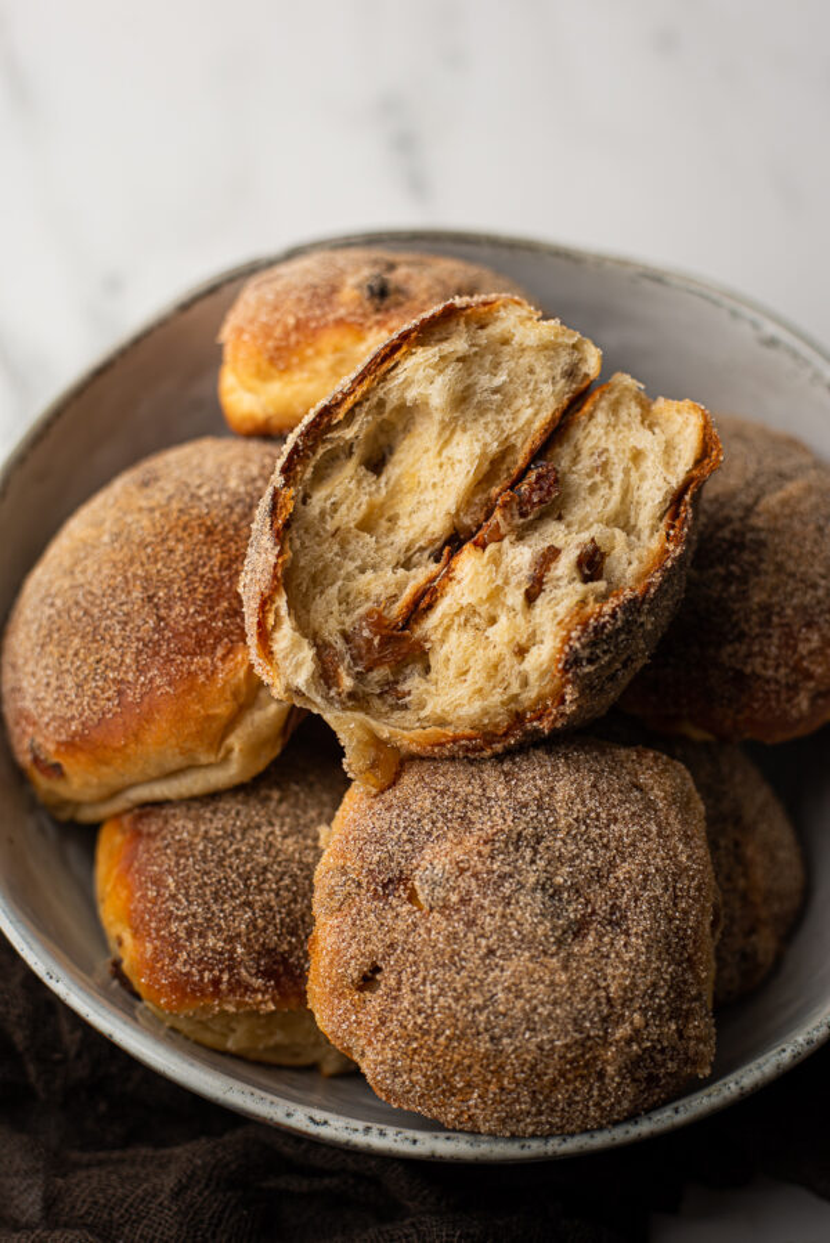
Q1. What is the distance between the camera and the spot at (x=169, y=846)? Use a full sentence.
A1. From the viewpoint of this photo, the spot at (x=169, y=846) is 34.4 centimetres away.

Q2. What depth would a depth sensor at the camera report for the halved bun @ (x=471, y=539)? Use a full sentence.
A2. The halved bun @ (x=471, y=539) is at a depth of 31.7 centimetres.

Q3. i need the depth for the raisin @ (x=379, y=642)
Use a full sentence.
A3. Measured from the camera, the raisin @ (x=379, y=642) is 31.2 centimetres away.

